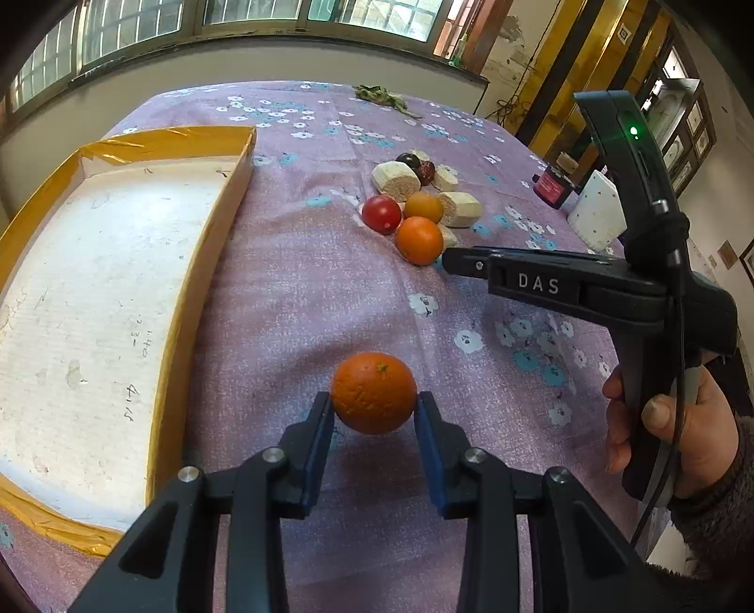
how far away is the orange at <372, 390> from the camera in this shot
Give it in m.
Maybe 0.104 m.

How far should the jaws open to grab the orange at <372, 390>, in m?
Close to 0.034 m.

